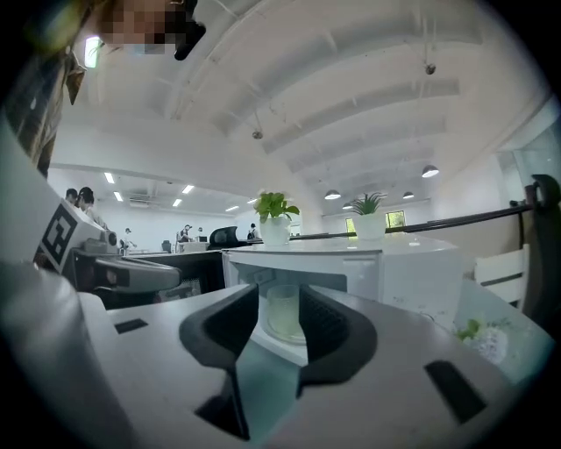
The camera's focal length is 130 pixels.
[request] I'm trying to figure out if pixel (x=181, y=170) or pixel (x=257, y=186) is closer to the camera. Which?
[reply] pixel (x=181, y=170)
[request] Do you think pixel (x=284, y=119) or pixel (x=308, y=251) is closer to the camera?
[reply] pixel (x=308, y=251)
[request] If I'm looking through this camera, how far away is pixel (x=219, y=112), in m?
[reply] 2.18
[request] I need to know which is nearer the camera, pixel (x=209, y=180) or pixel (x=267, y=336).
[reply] pixel (x=267, y=336)
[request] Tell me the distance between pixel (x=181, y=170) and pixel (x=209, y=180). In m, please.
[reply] 0.69
